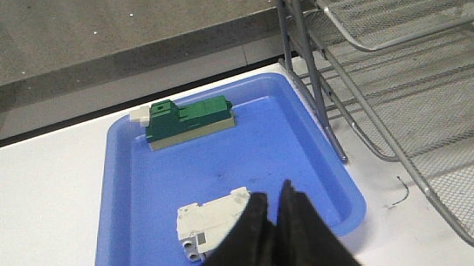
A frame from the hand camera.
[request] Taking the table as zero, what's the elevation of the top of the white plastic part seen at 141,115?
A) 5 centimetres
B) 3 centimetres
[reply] A
